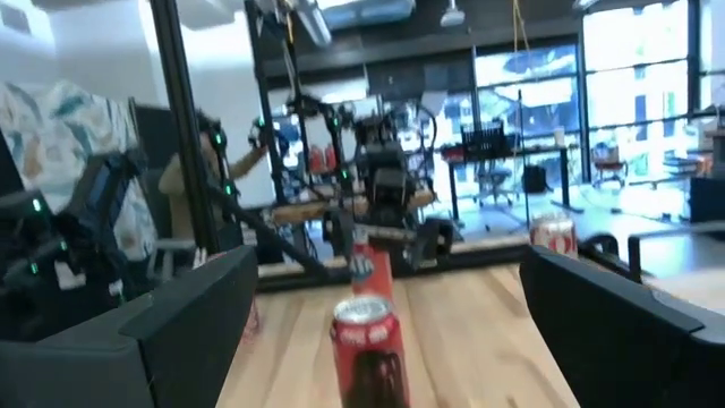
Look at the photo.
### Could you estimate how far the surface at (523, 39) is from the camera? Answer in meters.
I'd estimate 4.271 meters.

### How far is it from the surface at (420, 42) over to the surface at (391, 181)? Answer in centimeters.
It comes to 434.1 centimeters.

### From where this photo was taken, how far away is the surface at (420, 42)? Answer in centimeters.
I'd estimate 437.6 centimeters.

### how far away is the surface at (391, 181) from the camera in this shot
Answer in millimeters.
Estimated at 518 millimeters.

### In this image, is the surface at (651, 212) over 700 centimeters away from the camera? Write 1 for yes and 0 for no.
0

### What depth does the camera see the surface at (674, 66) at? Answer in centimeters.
That's 417.0 centimeters.

